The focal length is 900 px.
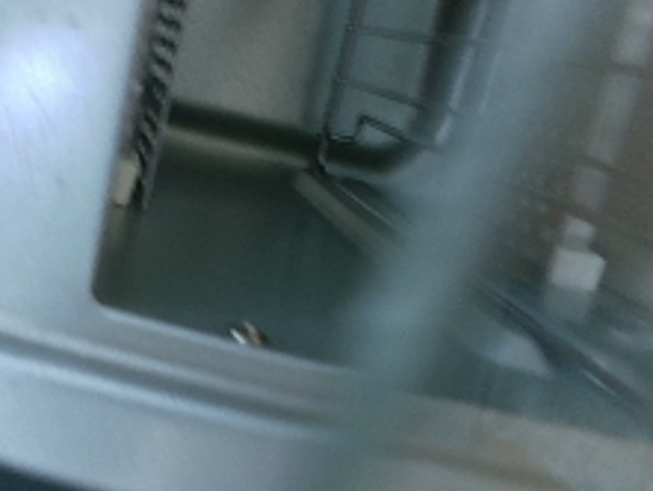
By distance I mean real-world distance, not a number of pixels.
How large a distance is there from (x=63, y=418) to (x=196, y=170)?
0.177 meters

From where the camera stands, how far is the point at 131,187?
21.2 cm

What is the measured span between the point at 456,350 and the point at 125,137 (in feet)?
0.237

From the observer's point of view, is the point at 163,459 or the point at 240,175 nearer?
the point at 163,459

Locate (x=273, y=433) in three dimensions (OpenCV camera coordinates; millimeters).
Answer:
(-8, 27, 132)

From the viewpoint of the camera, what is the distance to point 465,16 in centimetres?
35.5

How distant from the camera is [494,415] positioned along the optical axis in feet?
0.454

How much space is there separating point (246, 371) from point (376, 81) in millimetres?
235

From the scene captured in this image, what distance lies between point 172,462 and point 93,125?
5.0 centimetres

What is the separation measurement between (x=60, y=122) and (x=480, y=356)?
8.5 cm

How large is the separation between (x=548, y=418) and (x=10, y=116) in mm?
93

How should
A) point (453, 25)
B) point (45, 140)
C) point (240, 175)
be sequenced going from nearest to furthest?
1. point (45, 140)
2. point (240, 175)
3. point (453, 25)

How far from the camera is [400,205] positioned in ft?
1.080

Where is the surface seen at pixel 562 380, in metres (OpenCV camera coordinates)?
(0.042, 0.024, 0.164)

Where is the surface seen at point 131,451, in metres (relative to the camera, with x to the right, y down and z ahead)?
(-0.029, 0.030, 0.132)

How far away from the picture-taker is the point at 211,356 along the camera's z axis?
0.440ft

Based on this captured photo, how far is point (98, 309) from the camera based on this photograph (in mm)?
133

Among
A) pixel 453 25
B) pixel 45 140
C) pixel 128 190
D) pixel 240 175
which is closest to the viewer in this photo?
pixel 45 140

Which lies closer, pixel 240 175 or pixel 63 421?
pixel 63 421

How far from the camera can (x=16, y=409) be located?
0.131 m

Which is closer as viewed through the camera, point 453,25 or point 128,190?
point 128,190

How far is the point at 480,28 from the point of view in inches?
13.87

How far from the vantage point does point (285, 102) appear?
346mm
